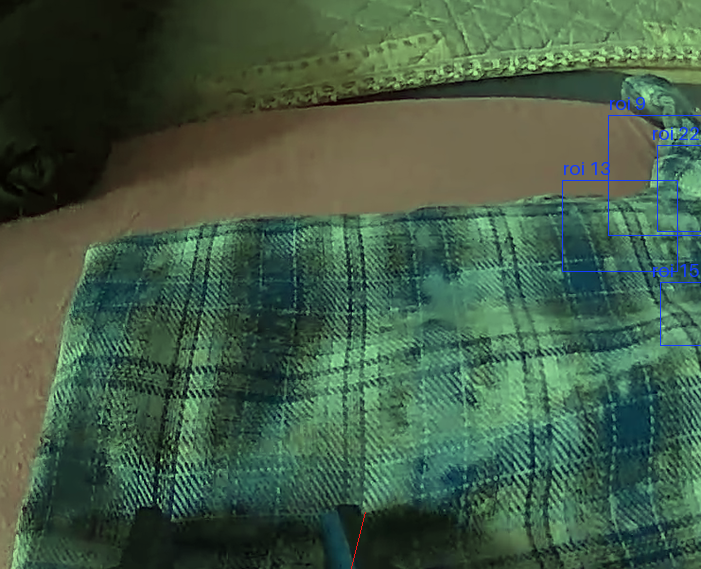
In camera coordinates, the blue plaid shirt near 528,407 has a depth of 13.4 centimeters.
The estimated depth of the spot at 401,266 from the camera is 17.1 centimeters.
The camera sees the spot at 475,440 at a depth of 13.1 centimeters.
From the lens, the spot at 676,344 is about 14.0 centimeters away.
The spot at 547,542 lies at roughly 11.6 centimeters from the camera.
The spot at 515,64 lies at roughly 32.6 centimeters from the camera.
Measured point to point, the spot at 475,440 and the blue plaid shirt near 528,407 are 1.6 centimeters apart.
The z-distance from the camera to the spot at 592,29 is 32.8 centimeters.
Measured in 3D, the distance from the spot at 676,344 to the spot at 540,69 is 23.7 centimeters.
